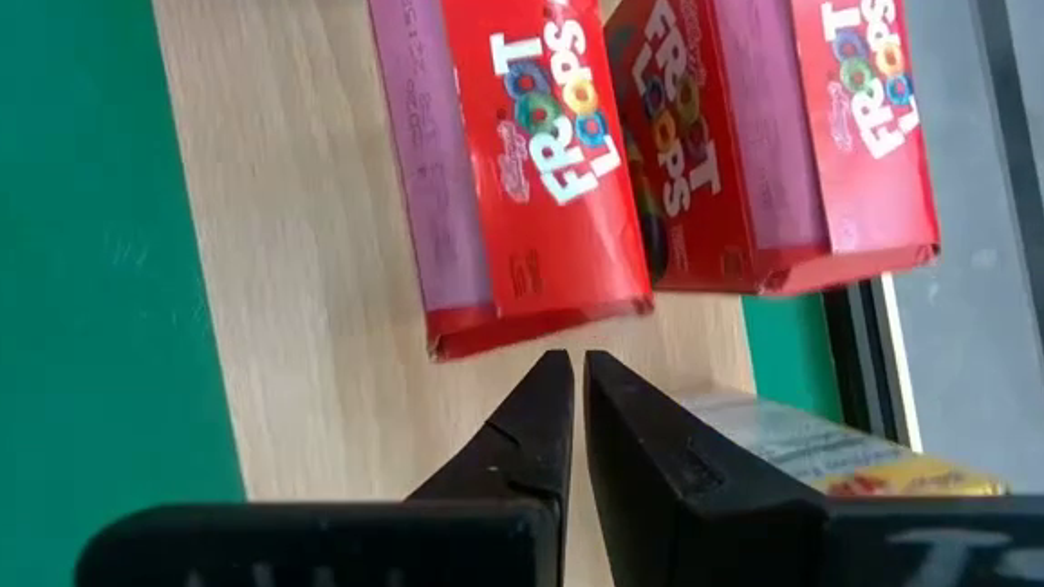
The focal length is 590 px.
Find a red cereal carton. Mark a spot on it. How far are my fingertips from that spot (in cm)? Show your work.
Where the fingertips would meet: pixel (590, 382), depth ≈ 10.9 cm
Red cereal carton: pixel (490, 35), depth ≈ 9.4 cm
Ahead = object depth − fingertip depth = 9.4 − 10.9 = -1.5 cm
Right of the fingertips ≈ -1.7 cm
Down from the fingertips ≈ -5.8 cm
Distance = √(ahead² + right² + down²) = √((-1.5)² + (-1.7)² + (-5.8)²) = 6.2 cm
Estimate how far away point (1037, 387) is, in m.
1.330
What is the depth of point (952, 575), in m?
0.035
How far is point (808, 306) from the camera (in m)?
0.290
